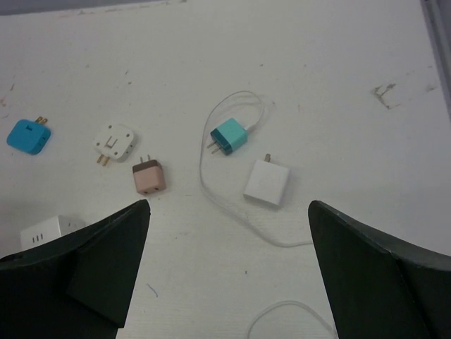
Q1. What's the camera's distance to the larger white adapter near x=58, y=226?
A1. Approximately 40.9 cm.

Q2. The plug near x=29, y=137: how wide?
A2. Approximately 6.9 cm.

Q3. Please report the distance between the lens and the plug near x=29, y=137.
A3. Approximately 48.5 cm.

